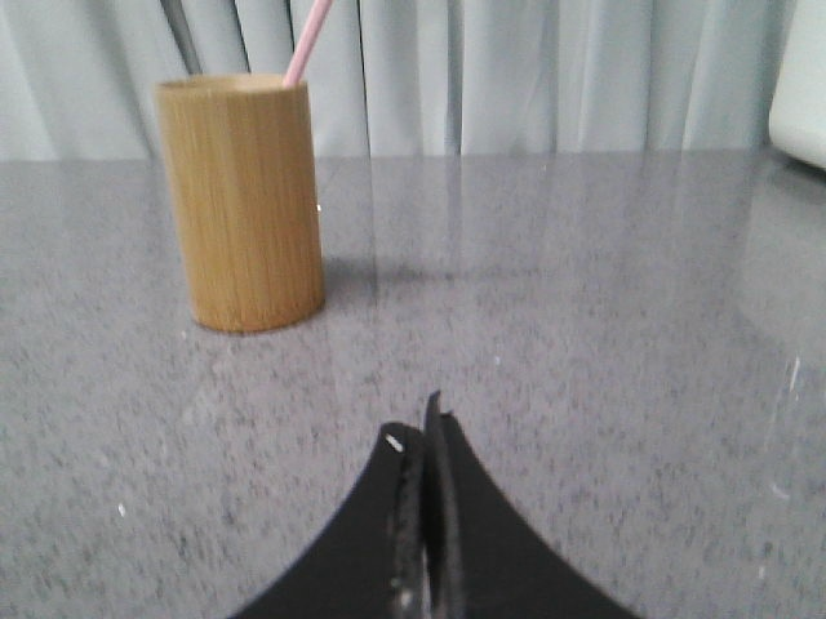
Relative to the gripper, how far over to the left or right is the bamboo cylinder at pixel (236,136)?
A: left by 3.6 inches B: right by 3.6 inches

A: left by 3.6 inches

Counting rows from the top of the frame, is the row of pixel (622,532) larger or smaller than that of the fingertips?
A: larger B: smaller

A: larger

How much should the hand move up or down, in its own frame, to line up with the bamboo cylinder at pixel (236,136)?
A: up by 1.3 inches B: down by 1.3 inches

A: up by 1.3 inches

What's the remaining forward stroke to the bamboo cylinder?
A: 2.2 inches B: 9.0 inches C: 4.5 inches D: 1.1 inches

B: 9.0 inches

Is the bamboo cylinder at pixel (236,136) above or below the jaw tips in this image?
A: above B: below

A: above

